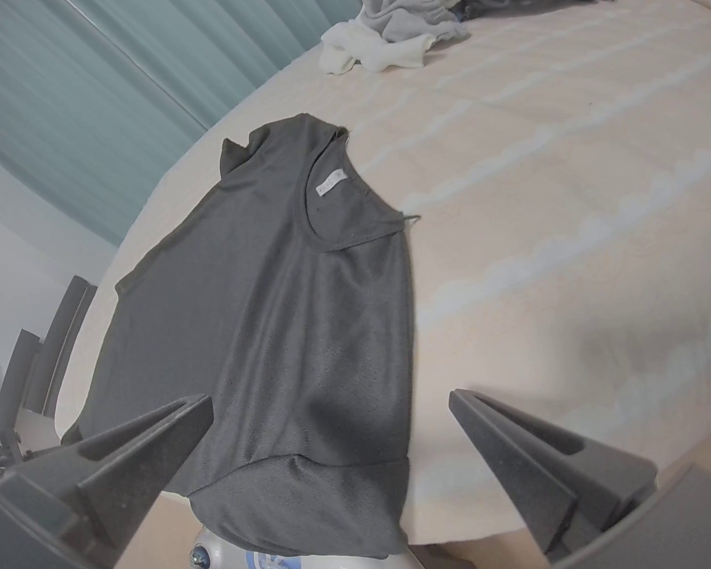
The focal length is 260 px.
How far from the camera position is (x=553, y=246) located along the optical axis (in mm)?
119

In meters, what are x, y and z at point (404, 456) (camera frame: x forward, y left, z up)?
(0.108, -0.024, -0.079)

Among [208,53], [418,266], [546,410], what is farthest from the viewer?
[208,53]

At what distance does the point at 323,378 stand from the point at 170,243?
1.452 feet

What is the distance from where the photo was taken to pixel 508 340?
4.45 inches

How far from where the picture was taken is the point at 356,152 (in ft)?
0.808

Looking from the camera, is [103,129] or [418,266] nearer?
[418,266]

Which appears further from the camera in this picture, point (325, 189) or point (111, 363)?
point (111, 363)

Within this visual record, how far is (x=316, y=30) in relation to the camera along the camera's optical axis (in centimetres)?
105.7

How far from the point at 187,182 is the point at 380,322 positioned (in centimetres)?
79.5

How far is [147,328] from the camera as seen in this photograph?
1.005 feet

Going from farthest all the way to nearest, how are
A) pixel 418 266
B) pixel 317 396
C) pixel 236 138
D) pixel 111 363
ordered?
pixel 236 138
pixel 111 363
pixel 418 266
pixel 317 396

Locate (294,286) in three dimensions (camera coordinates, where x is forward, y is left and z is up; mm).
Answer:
(195, 46, -2)

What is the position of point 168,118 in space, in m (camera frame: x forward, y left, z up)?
(1.236, 1.198, 1.085)

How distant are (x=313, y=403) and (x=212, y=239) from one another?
28.0 cm

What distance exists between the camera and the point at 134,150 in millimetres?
1326

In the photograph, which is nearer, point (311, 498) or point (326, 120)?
point (311, 498)

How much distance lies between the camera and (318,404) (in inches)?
5.11

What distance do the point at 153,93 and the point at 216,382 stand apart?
1.918m

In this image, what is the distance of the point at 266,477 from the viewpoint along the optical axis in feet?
0.407

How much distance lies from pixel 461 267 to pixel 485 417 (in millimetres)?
84

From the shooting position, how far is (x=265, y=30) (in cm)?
99.2

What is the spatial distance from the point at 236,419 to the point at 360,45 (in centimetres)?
51.7
